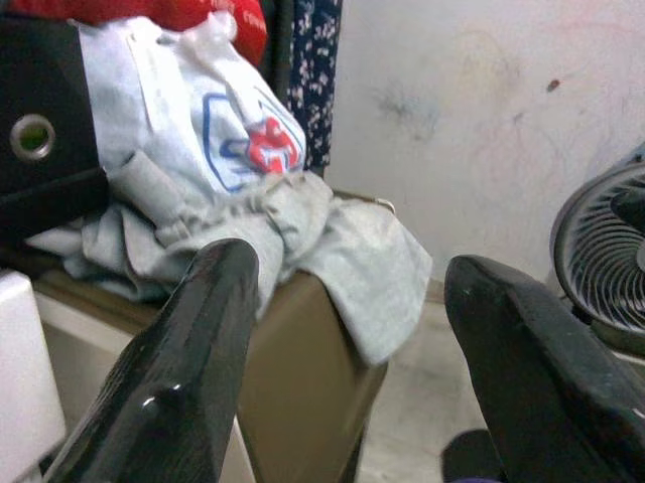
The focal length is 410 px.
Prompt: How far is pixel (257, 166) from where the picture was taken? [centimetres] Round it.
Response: 45 centimetres

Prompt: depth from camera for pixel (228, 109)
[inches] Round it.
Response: 16 inches

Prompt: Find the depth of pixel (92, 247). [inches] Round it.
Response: 12 inches

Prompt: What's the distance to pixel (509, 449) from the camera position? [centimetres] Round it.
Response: 7 centimetres

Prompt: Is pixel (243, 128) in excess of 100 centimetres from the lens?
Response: No

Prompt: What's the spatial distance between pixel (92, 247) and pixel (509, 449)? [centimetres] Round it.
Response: 32 centimetres

